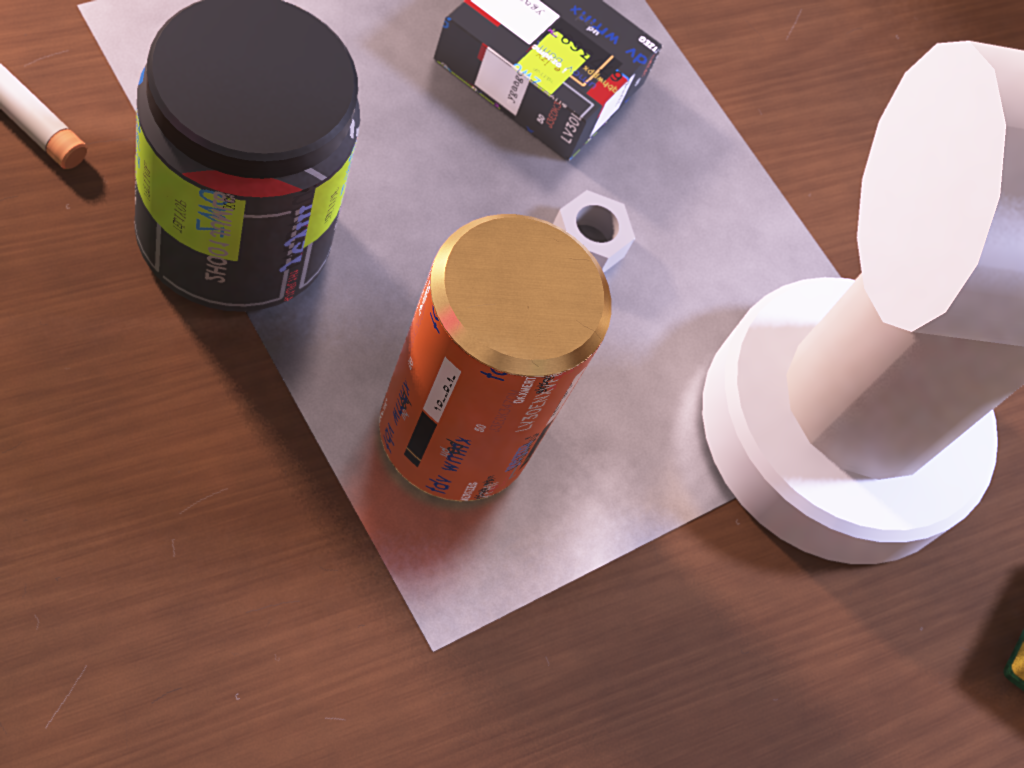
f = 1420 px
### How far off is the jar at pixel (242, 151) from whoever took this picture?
approximately 509 millimeters

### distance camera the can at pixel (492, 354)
approximately 485 millimeters

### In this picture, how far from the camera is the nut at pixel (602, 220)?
approximately 664 millimeters

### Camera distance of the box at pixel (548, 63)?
approximately 668 millimeters

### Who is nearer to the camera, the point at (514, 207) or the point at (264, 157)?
the point at (264, 157)

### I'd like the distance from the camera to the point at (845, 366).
approximately 565 millimeters

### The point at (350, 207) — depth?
approximately 643 millimeters

